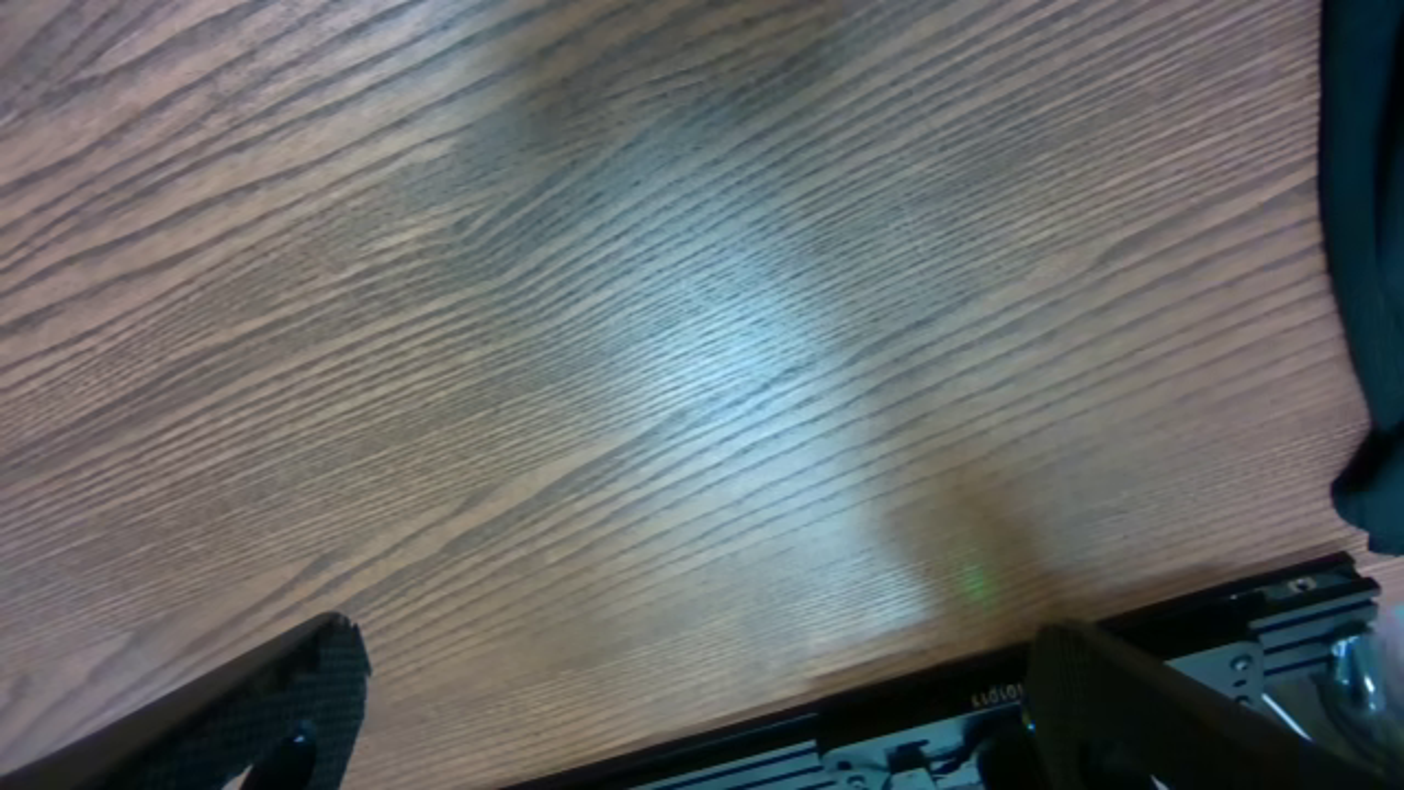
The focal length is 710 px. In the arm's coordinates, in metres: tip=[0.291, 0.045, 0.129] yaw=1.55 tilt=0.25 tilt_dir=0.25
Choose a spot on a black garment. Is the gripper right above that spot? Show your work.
Black garment: at (1363, 55)
Spot straight below the gripper: (666, 219)
Offset right in the image ~ 0.175 m
Offset up in the image ~ 0.044 m
Image right, in the arm's axes = (cos(yaw), sin(yaw)) = (cos(1.55), sin(1.55)) = (0.021, 1.000)
Image up, in the arm's axes = (-sin(yaw), cos(yaw)) = (-1.000, 0.021)
Move = offset right * image right + offset up * image up = 0.175 * (0.021, 1.000) + 0.044 * (-1.000, 0.021) = (-0.040, 0.176) m
Goal = tip + move = (0.291, 0.045) + (-0.040, 0.176) = (0.251, 0.221) m
Length of the move = sqrt((-0.040)**2 + 0.176**2) = 0.180 m
Lined up (within 0.02 m)? 0.180 >= 0.02, so no
